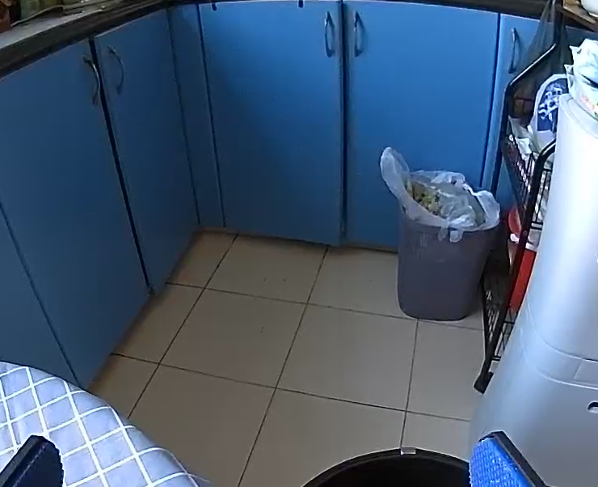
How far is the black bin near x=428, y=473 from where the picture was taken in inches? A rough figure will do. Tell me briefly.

The black bin near x=428, y=473 sits about 15 inches away.

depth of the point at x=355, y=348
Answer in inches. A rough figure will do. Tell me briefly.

Looks like 47 inches.

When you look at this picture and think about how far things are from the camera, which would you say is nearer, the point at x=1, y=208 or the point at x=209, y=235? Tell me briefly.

The point at x=1, y=208, by the look of it.

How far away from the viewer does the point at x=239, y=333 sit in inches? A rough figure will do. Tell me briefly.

The depth is 49 inches.

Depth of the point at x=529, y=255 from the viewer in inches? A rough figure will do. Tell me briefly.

Around 33 inches.

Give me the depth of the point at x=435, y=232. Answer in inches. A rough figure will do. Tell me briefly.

Roughly 44 inches from the viewpoint.

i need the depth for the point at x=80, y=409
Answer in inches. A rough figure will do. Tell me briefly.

13 inches.

